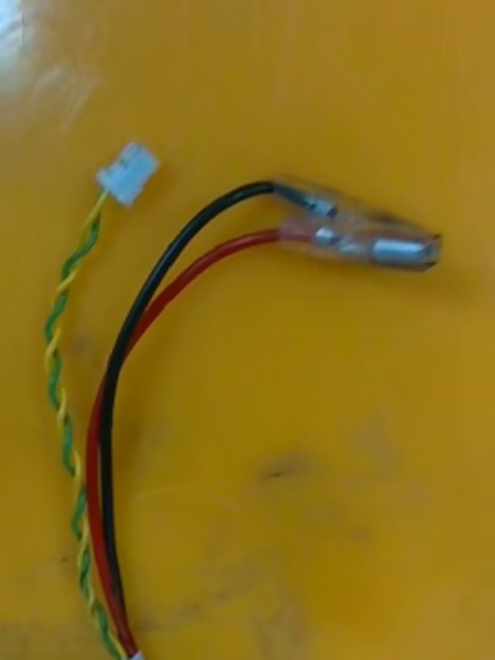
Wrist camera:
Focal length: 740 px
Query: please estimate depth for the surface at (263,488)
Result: 118 millimetres
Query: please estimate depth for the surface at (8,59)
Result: 114 millimetres
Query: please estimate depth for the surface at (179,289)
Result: 115 millimetres
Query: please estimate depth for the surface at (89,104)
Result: 114 millimetres
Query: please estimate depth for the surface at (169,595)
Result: 121 millimetres
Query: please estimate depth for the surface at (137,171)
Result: 110 millimetres
